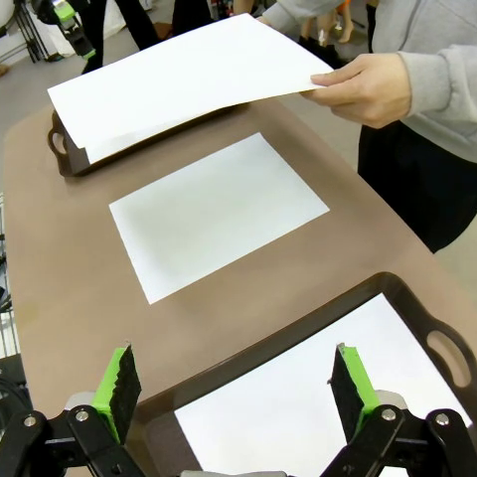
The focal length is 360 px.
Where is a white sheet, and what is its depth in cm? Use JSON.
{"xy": [228, 204], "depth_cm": 54.9}
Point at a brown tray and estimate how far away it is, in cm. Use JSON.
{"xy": [157, 441], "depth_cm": 37.2}
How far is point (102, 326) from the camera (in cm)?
46.5
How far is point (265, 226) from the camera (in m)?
0.518
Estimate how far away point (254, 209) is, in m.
0.536
